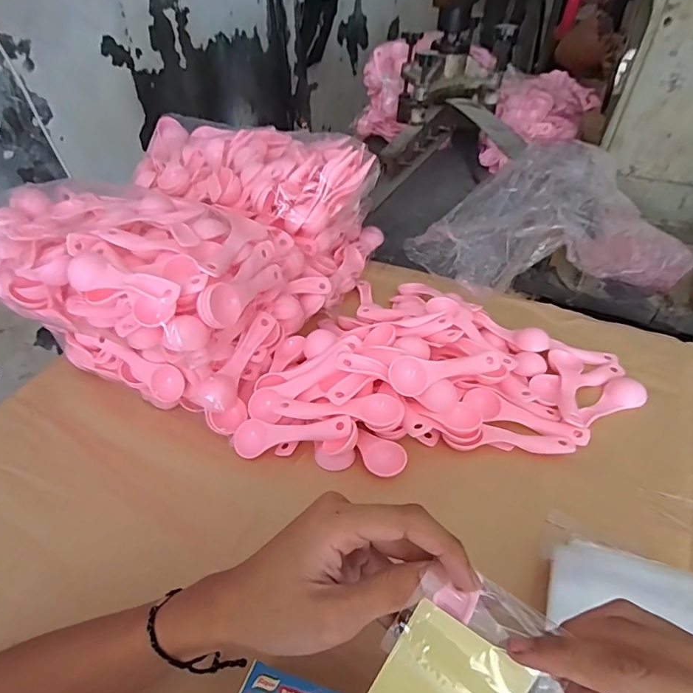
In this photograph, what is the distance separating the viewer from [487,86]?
0.81m

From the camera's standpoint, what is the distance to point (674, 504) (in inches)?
14.96

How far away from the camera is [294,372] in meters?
0.45

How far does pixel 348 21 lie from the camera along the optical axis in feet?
5.65

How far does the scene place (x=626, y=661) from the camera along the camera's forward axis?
0.17 metres

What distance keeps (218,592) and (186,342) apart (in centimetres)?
20.7

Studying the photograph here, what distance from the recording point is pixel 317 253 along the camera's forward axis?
1.826ft

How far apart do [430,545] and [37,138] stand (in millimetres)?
1059

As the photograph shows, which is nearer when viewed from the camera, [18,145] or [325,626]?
[325,626]

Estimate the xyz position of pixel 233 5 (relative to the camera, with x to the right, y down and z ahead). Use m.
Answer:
(-0.296, -0.855, 1.271)

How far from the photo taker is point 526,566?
1.125ft

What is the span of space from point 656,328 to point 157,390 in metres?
0.55

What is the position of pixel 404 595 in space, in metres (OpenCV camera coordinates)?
(0.027, 0.118, 0.207)

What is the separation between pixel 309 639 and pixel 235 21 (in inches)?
58.25

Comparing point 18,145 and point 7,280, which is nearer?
point 7,280

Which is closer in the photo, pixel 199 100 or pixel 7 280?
pixel 7 280

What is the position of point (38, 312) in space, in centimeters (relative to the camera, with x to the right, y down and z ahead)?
(-30.6, -3.1, 44.3)

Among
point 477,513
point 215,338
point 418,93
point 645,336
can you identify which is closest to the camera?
point 477,513

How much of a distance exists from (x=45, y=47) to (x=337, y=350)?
91.3cm

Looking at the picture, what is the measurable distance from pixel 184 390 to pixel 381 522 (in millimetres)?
289

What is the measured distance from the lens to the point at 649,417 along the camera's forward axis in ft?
1.49

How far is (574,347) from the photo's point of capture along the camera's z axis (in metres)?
0.53

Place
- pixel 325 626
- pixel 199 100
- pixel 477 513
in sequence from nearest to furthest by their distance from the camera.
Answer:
1. pixel 325 626
2. pixel 477 513
3. pixel 199 100
